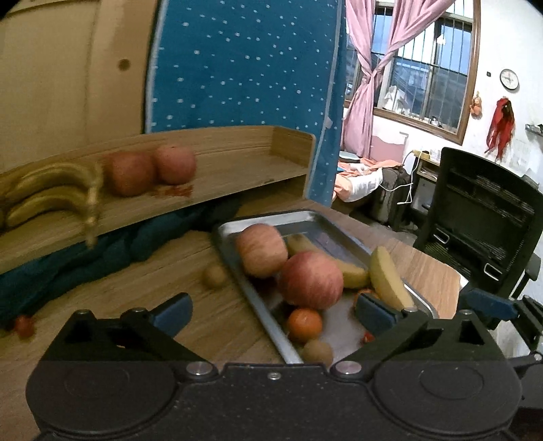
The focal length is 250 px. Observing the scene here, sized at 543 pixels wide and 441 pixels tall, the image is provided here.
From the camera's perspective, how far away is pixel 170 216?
1.023 ft

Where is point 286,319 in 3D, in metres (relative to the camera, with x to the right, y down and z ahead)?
(0.013, 0.090, 0.255)

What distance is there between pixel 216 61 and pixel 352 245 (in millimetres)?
388

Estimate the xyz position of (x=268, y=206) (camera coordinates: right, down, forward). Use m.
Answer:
(-0.009, -0.052, 0.480)

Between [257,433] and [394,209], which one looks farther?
[394,209]

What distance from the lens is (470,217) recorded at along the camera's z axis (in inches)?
26.71

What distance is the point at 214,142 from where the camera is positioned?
17.20 inches

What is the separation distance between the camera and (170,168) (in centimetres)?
32.3

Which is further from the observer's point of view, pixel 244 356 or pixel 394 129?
pixel 394 129

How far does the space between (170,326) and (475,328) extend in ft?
0.44

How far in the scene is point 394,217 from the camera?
6.925 feet

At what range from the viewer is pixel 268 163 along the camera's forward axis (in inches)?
19.40

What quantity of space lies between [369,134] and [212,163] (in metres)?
2.35

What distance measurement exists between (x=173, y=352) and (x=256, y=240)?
213 millimetres

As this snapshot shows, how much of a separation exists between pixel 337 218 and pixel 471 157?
0.53 m

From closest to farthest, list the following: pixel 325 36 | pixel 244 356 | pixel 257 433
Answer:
1. pixel 257 433
2. pixel 244 356
3. pixel 325 36

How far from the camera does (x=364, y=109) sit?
2242mm

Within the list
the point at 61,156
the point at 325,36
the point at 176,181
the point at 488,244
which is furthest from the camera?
the point at 488,244

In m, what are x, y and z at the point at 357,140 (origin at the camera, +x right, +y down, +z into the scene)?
(0.868, -0.961, 2.390)

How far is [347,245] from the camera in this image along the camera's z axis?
1.267 feet

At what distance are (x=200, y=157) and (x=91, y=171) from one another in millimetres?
215

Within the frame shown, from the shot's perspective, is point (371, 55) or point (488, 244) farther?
point (371, 55)

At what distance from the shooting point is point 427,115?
195.4 centimetres
